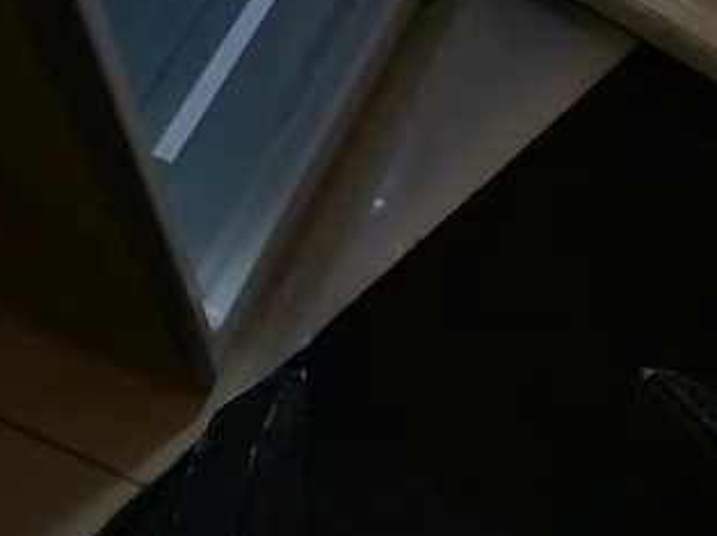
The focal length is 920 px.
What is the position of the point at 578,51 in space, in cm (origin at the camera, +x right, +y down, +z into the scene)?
(20.7, -20.3, 85.6)

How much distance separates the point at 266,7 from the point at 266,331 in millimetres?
297

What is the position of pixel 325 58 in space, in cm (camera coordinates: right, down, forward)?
(-2.5, -15.9, 70.3)

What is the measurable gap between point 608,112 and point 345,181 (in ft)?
0.824

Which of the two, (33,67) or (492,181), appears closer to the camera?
(33,67)

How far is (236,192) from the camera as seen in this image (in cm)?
64.8

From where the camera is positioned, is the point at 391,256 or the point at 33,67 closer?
the point at 33,67

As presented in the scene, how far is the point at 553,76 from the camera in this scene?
2.773 feet

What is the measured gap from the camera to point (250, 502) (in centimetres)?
7.9

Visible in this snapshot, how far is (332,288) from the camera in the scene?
74.6cm

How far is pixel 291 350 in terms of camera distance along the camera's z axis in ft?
2.368

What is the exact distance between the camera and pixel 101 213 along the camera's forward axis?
438mm

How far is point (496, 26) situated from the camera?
86.6 cm

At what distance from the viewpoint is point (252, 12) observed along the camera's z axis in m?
0.500

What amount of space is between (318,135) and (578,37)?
301 mm

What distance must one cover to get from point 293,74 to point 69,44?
1.125ft

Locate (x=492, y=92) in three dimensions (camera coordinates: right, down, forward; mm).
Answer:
(122, -159, 835)

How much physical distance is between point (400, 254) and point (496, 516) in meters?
0.227

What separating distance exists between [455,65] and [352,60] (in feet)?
0.453

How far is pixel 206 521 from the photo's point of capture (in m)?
0.076
